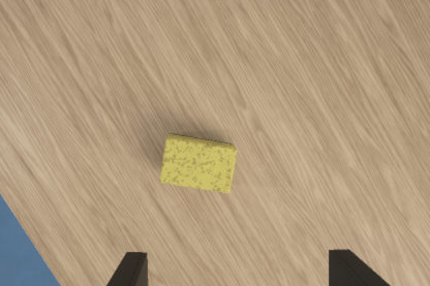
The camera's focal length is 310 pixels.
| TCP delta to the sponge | Left 2 centimeters / up 1 centimeter / forward 23 centimeters |
